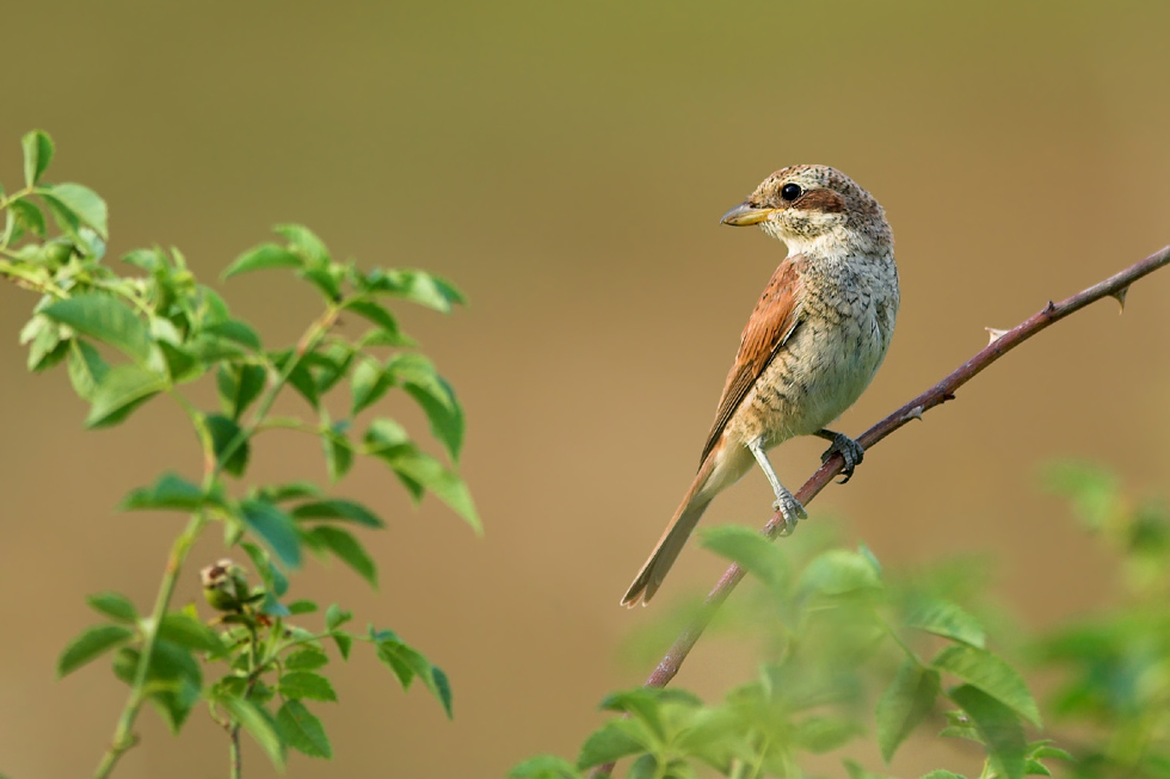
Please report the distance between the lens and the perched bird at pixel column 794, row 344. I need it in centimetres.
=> It's 58.1 cm away.
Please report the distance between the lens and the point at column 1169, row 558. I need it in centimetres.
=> It's 38.2 cm away.
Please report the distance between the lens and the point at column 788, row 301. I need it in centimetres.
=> It's 58.0 cm away.
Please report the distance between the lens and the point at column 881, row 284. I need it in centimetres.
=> It's 57.7 cm away.
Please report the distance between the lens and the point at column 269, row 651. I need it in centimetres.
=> It's 34.8 cm away.
